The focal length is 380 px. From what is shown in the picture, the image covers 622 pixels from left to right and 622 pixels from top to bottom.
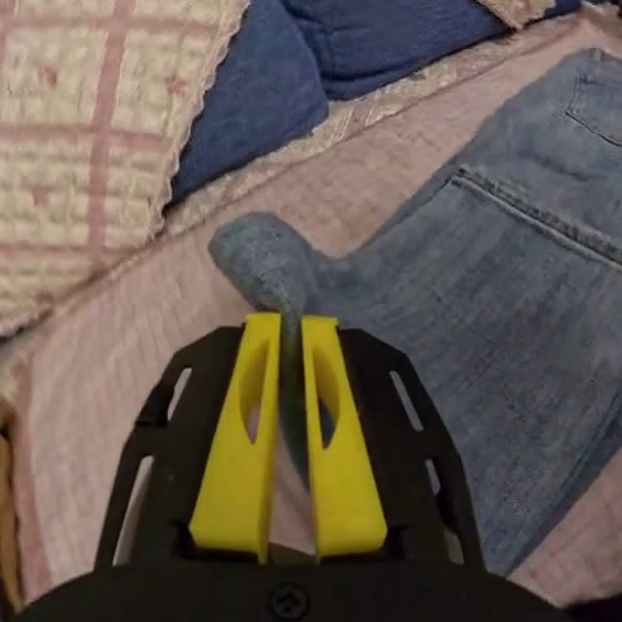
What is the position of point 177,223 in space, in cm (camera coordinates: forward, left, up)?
(55.0, 20.5, 13.7)

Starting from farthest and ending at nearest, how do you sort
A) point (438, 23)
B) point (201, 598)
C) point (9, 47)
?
point (438, 23) > point (9, 47) > point (201, 598)

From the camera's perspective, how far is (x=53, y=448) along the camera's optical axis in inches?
14.98

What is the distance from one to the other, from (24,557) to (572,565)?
22.74 inches

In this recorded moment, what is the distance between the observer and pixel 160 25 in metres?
0.40

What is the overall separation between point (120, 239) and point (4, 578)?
50.8 centimetres

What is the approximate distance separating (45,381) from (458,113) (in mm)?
727

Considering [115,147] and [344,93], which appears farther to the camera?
[344,93]

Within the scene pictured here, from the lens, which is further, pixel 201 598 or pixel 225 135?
pixel 225 135

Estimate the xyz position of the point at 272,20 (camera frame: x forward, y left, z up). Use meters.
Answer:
(0.484, 0.055, 0.454)

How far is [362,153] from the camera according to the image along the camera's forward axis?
0.51 m

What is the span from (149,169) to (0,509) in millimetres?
523

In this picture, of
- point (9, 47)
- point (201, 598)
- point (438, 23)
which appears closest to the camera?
point (201, 598)

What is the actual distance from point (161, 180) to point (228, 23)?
0.822ft

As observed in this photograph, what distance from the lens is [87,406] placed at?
40.3 cm

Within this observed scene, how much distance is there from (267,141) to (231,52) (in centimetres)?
15.1

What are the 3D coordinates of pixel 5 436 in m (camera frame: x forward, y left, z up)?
(0.409, 0.435, -0.179)

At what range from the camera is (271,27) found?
0.48 meters

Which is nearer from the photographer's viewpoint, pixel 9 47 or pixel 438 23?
pixel 9 47

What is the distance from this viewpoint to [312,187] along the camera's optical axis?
49.6 centimetres

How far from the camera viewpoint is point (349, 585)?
0.05 m

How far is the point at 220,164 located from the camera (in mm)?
543

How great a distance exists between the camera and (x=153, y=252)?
0.53 meters
